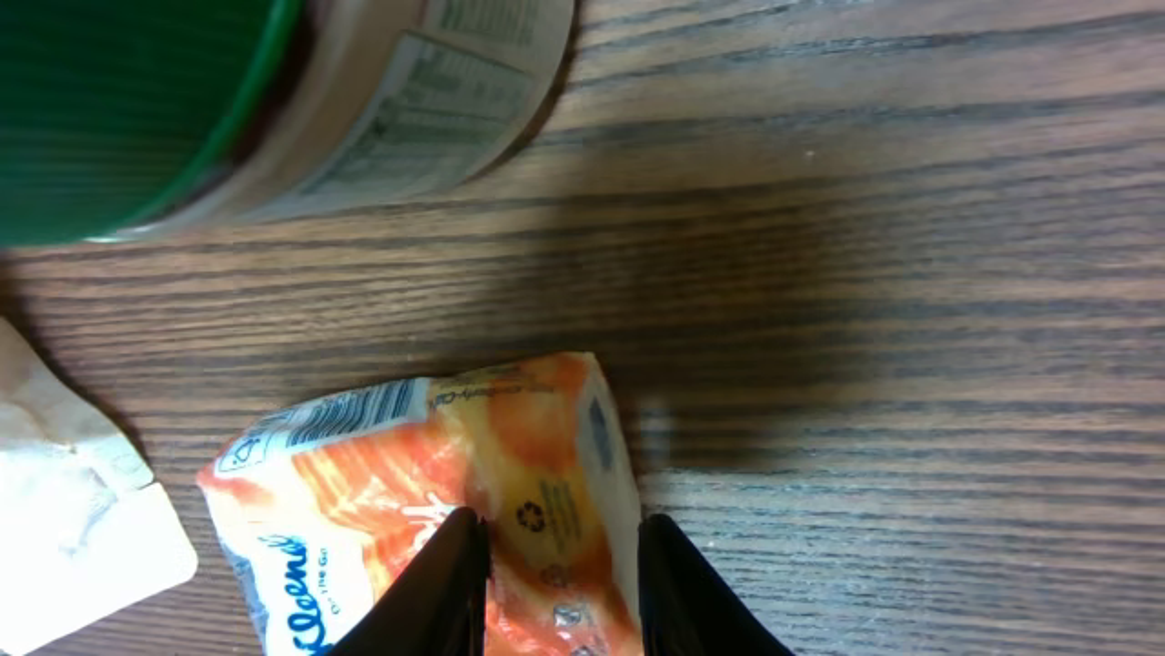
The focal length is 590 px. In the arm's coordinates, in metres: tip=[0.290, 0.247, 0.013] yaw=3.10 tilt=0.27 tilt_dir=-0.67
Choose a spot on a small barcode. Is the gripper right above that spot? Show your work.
Small barcode: at (341, 416)
Going straight down, the gripper lands at: (576, 542)
Offset right in the image ≈ -0.044 m
Offset up in the image ≈ 0.015 m
Image right, in the arm's axes = (cos(yaw), sin(yaw)) = (cos(3.10), sin(3.10)) = (-0.999, 0.042)
Image up, in the arm's axes = (-sin(yaw), cos(yaw)) = (-0.042, -0.999)
Move = offset right · image right + offset up · image up = -0.044 · (-0.999, 0.042) + 0.015 · (-0.042, -0.999) = (0.043, -0.017) m
Goal = tip + move = (0.290, 0.247) + (0.043, -0.017) = (0.333, 0.230) m
Distance to move = √(0.043² + (-0.017)²) = 0.046 m
Lined up (within 0.02 m)? 0.046 ≥ 0.02, so no
